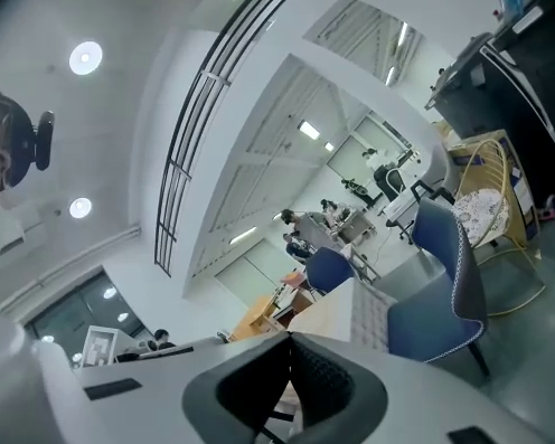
- The spot at pixel column 244, row 224 nearer to the lens than the blue chair at column 441, row 285?
(A) Yes (B) No
- (B)
- The spot at pixel column 228, row 162 nearer to the lens than the spot at pixel column 337, row 268?
(A) Yes (B) No
- (B)
- The spot at pixel column 307, row 115 nearer to the lens than the spot at pixel column 438, row 264?
(A) No (B) Yes
- (A)
- In this picture, how far from the camera is the spot at pixel column 176, row 249?
(A) 0.9 m (B) 2.1 m (C) 3.2 m (D) 1.4 m
- (C)
- What is the direct line distance between the spot at pixel column 307, row 115 and the blue chair at column 441, row 285?
(A) 3.6 m (B) 6.5 m (C) 11.5 m
- (A)
